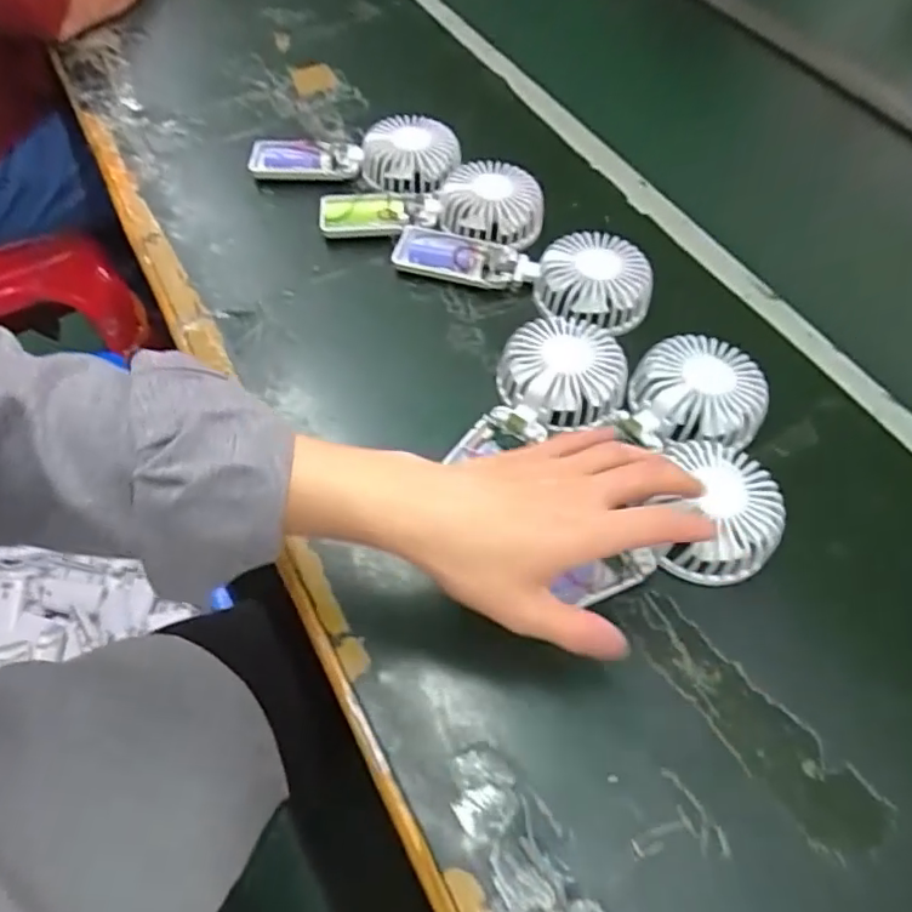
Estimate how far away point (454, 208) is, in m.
0.551
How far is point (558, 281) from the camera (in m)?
0.519
